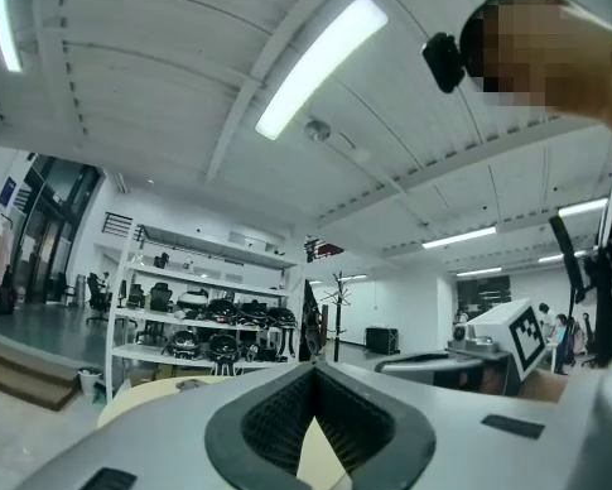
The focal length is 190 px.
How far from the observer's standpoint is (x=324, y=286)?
5.814m

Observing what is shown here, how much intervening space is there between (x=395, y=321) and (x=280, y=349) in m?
3.892

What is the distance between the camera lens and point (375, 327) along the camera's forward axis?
4.615m

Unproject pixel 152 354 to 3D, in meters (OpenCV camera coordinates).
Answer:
(-1.402, 0.932, 1.264)

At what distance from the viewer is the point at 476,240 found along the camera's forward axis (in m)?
3.195

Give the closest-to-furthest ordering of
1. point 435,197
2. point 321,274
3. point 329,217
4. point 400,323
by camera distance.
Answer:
point 435,197
point 329,217
point 400,323
point 321,274

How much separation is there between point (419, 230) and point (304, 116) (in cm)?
282.1

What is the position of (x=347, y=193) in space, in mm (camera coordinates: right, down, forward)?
(579, -725, 2642)

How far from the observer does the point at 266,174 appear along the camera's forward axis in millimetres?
2437

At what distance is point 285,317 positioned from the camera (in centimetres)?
206.8

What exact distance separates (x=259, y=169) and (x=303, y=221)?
1.155 meters

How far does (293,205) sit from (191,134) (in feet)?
5.697

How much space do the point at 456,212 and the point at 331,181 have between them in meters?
2.027

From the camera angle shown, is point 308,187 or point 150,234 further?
point 308,187

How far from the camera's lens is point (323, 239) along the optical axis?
349.9 cm

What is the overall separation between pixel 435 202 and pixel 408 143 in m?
1.204

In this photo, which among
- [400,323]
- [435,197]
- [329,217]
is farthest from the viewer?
[400,323]

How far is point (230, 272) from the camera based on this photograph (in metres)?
7.000

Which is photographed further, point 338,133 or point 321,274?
point 321,274

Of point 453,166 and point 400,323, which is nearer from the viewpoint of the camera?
point 453,166

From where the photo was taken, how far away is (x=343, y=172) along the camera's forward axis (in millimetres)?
2253

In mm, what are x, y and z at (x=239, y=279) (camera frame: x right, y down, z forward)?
(-2611, 1313, 7099)

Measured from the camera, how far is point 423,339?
3.883 metres
